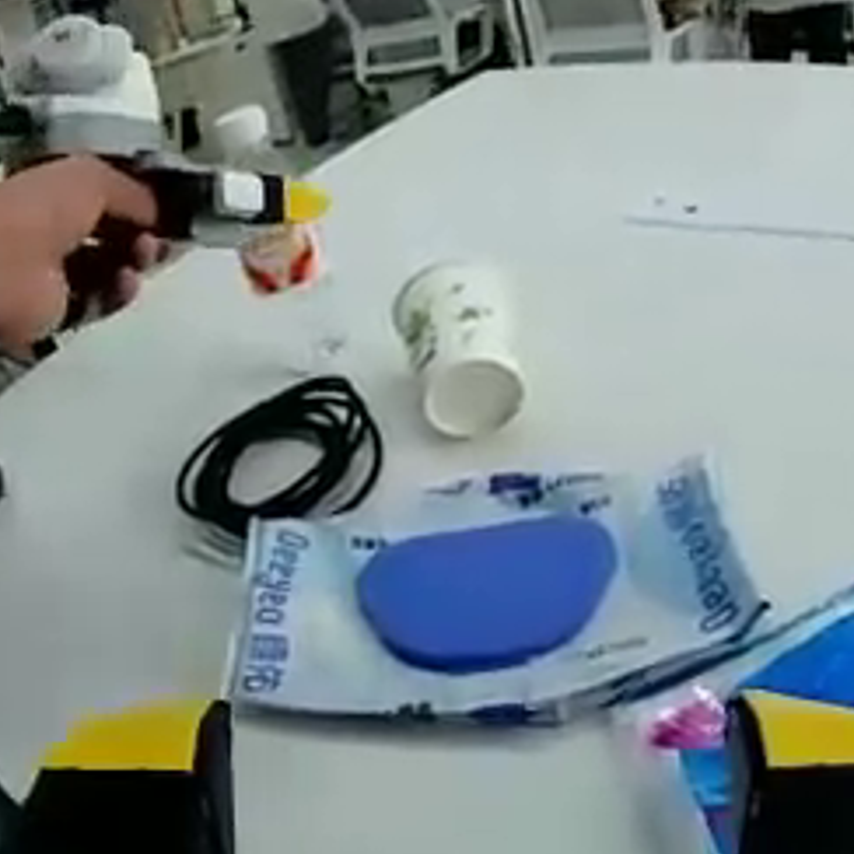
Prompt: Give me the longest visible dimension of the blue disc located at (463, 600). In centimetres, please. Round it. Leave out the unit.
Response: 10

Prompt: How broad is the paper cup located at (453, 309) (centimetres)? Round it. Leave out the unit.
Response: 5

Prompt: What's the overall length of the paper cup located at (453, 309) (centimetres)? Round it. Leave out the unit.
Response: 10

